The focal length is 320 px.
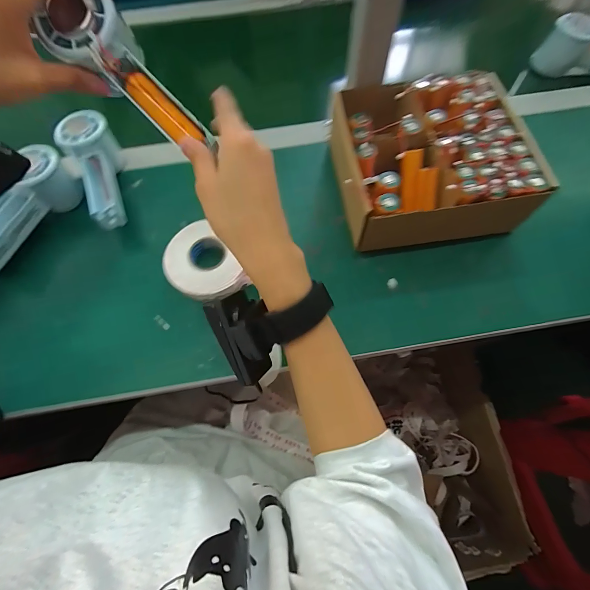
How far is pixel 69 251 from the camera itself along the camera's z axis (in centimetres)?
38.6

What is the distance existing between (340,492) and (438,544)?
0.06 m

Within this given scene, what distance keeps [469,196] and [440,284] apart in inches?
3.78

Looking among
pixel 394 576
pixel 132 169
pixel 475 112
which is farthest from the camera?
pixel 132 169

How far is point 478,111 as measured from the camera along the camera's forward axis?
0.35 m

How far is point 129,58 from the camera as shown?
24.5 cm

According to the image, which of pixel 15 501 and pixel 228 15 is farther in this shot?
pixel 228 15

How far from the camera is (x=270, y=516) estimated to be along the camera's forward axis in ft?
0.74

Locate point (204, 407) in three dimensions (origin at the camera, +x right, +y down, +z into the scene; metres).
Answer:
(-0.138, 0.171, 0.482)

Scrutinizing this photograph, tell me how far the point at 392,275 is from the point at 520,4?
2.287 ft

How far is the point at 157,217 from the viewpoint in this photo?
1.287 ft

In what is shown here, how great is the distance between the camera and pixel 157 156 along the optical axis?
441mm

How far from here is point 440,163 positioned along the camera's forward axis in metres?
0.34

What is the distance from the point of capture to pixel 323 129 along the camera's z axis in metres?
0.45

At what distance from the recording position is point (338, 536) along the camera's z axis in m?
0.17

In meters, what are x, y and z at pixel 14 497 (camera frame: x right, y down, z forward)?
(-0.167, 0.121, 0.189)

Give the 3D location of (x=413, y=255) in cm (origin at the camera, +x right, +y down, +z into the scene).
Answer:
(13.9, -4.6, 37.1)

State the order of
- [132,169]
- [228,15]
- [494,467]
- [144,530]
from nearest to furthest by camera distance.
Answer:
[144,530], [132,169], [228,15], [494,467]

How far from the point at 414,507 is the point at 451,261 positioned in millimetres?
264

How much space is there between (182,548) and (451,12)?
85.2 centimetres

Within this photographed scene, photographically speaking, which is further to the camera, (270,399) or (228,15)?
(228,15)

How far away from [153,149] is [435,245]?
399 millimetres
